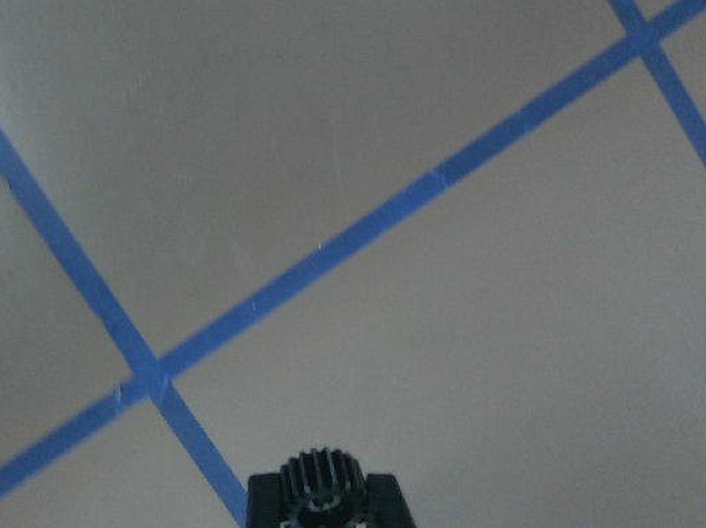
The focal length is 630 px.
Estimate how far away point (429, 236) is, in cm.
25.2
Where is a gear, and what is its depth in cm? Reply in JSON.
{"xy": [322, 481], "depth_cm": 14.6}
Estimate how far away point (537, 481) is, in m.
0.26
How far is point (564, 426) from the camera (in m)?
0.26
